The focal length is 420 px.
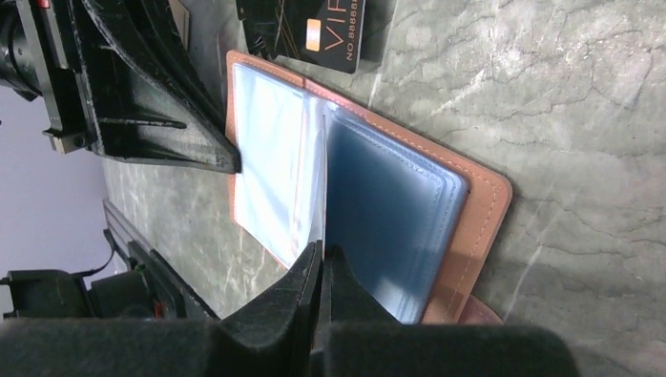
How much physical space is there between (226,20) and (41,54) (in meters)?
0.095

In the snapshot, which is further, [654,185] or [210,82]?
[210,82]

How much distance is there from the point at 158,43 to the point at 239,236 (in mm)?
126

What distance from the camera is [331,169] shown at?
16.2 centimetres

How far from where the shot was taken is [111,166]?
62.2 centimetres

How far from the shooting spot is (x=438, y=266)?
0.423 feet

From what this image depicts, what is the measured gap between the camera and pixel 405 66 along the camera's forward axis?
137 mm

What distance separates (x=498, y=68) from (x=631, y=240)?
5.4cm

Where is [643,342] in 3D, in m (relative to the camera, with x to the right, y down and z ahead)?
(0.073, 0.036, 0.094)

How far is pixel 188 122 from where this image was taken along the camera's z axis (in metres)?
0.225

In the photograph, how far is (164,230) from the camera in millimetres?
439

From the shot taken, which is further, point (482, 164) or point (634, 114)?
point (482, 164)

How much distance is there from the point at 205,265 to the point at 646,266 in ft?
1.045

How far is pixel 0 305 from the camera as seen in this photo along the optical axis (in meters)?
0.387

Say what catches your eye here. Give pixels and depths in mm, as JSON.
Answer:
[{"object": "black VIP card", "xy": [329, 16], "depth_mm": 149}]

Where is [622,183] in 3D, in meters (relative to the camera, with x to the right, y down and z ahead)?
(0.066, -0.001, 0.092)

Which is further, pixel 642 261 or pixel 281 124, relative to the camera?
pixel 281 124

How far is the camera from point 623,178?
92mm
